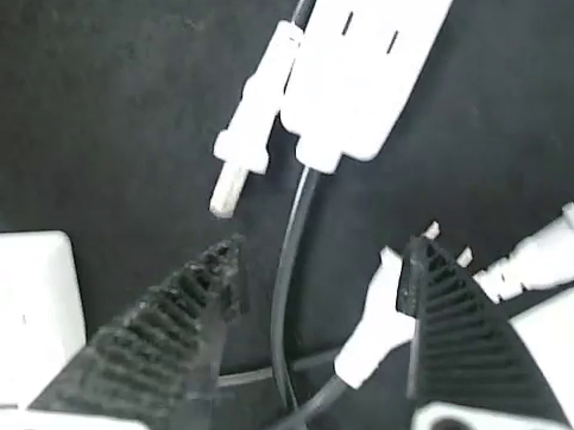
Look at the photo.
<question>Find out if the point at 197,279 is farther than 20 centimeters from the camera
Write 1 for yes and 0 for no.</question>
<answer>0</answer>
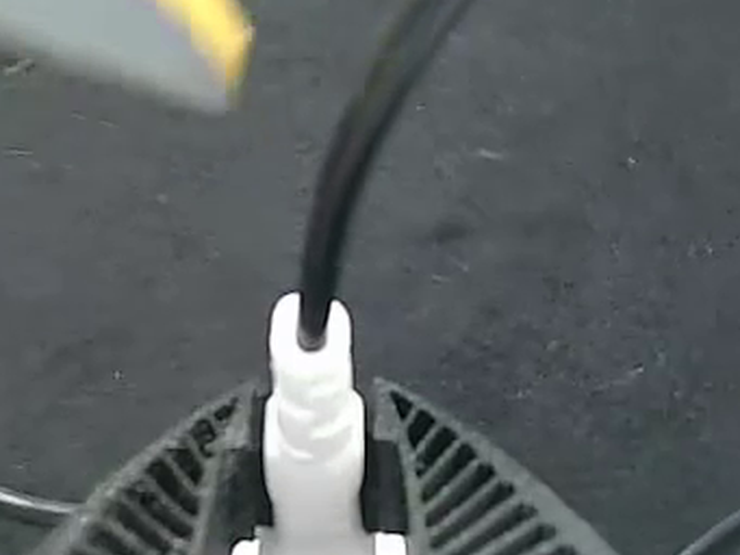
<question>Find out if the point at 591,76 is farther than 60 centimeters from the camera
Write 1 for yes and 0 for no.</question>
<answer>0</answer>
